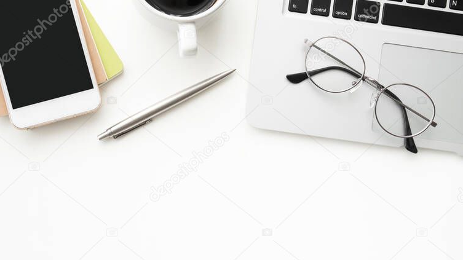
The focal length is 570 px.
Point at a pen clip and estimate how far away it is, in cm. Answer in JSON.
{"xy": [131, 128], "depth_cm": 50.2}
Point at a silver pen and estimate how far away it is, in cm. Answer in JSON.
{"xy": [161, 107], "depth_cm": 49.8}
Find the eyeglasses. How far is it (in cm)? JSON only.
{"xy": [350, 75], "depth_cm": 49.2}
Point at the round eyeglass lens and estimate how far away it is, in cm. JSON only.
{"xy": [334, 65], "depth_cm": 49.1}
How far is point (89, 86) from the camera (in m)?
0.488
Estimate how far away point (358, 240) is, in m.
0.516
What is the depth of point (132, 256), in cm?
51.1
